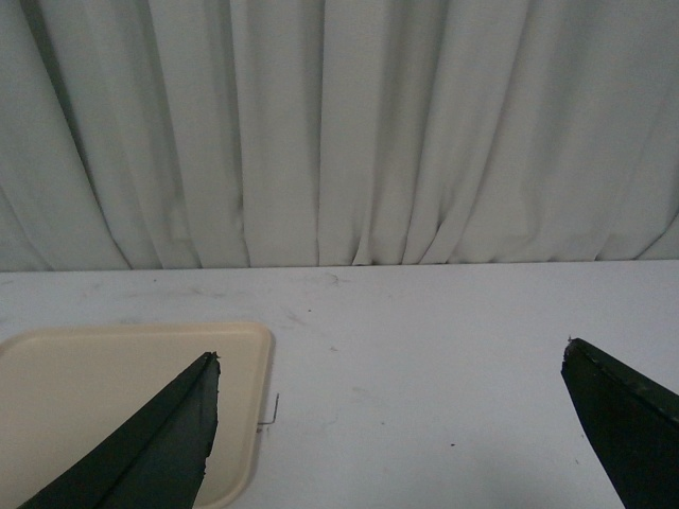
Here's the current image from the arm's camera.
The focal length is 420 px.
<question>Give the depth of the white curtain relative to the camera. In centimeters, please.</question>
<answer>approximately 48.8 centimeters</answer>
